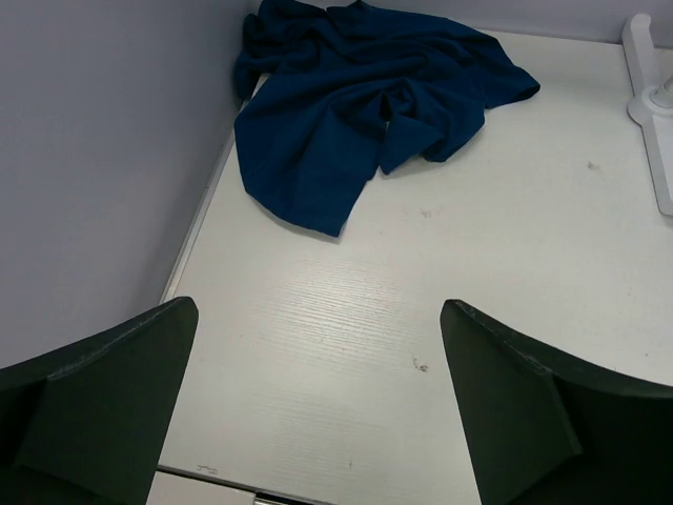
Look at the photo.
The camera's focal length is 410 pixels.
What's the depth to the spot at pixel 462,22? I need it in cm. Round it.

The distance between the lens and the spot at pixel 462,22 is 68 centimeters.

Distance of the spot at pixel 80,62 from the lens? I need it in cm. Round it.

Looking through the camera, the spot at pixel 80,62 is about 32 centimeters away.

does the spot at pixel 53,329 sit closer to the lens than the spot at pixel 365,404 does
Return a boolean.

True

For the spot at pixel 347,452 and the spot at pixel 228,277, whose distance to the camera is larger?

Given the spot at pixel 347,452 and the spot at pixel 228,277, the farther one from the lens is the spot at pixel 228,277.

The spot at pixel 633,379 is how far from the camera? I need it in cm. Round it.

The camera is separated from the spot at pixel 633,379 by 8 centimeters.

